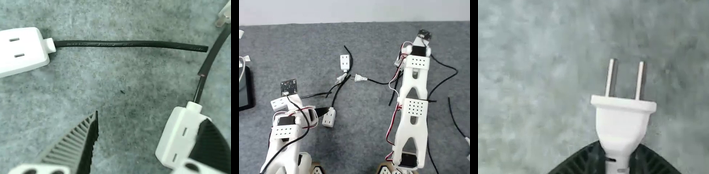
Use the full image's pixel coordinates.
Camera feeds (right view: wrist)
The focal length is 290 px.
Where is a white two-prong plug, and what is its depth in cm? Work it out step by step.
Location: (621, 119)
Opposite edges: (596, 131), (648, 123)
Span in the image = sqrt((648 - 596)^2 + (131 - 123)^2) = 53 px
Real span: about 2.1 cm
Depth = focal length * real span / span in the image = 290 * 2.1 / 53 = 11.5 cm
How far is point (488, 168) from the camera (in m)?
0.158
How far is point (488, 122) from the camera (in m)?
0.152
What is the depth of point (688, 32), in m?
0.132
